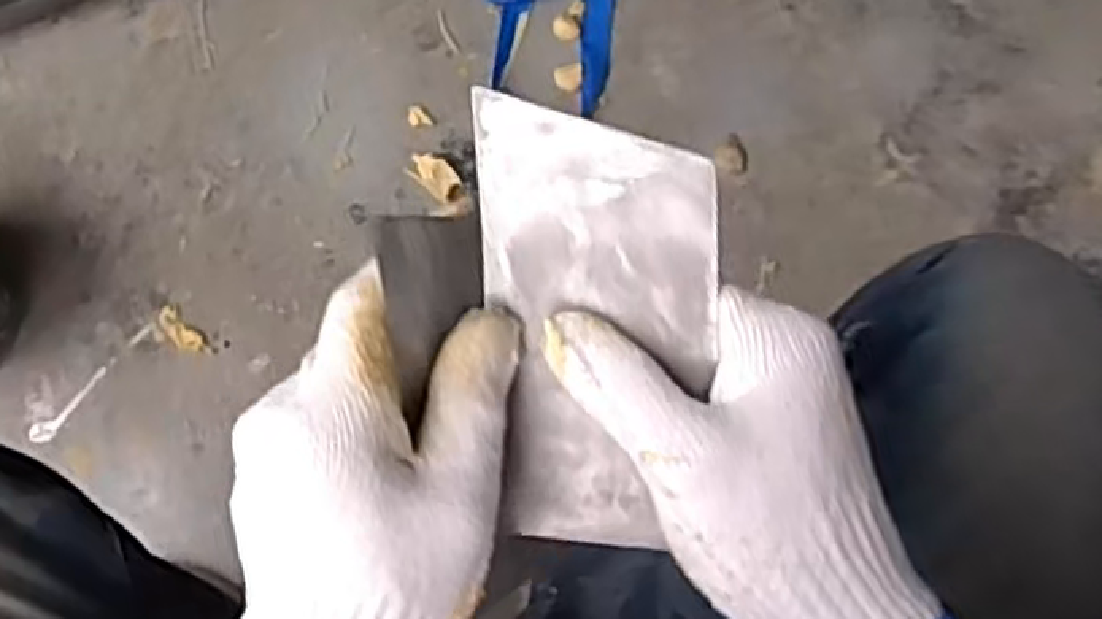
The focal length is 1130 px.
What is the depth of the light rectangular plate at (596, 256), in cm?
35.2
